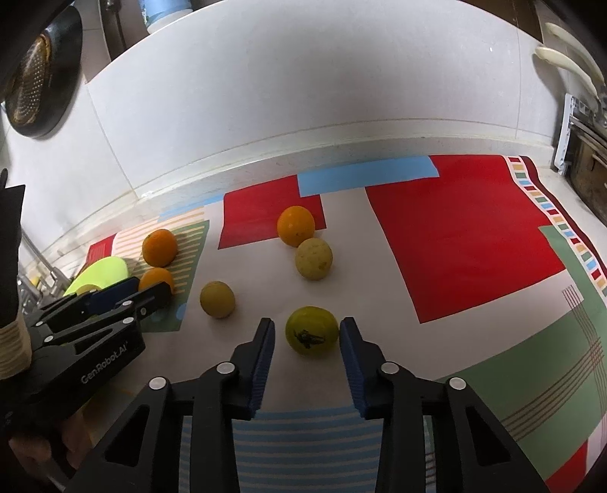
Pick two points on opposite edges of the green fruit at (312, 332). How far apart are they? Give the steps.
Physical size ≈ 2.6 cm
Opposite edges: (312, 306), (312, 354)
Size in the image = 354 − 306 = 48 px
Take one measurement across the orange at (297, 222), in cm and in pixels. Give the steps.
Physical size ≈ 3.1 cm
Opposite edges: (278, 236), (311, 214)
Size in the image = √((311 − 278)² + (236 − 214)²) = 40 px
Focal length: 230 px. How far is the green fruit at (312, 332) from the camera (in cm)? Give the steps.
Depth = focal length × physical size ÷ size in the image = 230 × 2.6 ÷ 48 = 12.5 cm
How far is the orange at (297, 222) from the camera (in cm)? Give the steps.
Depth = focal length × physical size ÷ size in the image = 230 × 3.1 ÷ 40 = 17.8 cm
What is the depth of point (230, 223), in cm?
23.2
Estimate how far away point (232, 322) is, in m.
0.156
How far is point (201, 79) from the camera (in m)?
0.174
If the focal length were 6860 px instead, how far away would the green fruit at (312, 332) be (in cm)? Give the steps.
Depth = focal length × physical size ÷ size in the image = 6860 × 2.6 ÷ 48 = 371.6 cm
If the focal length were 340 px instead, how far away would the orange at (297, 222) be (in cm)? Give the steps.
Depth = focal length × physical size ÷ size in the image = 340 × 3.1 ÷ 40 = 26.4 cm
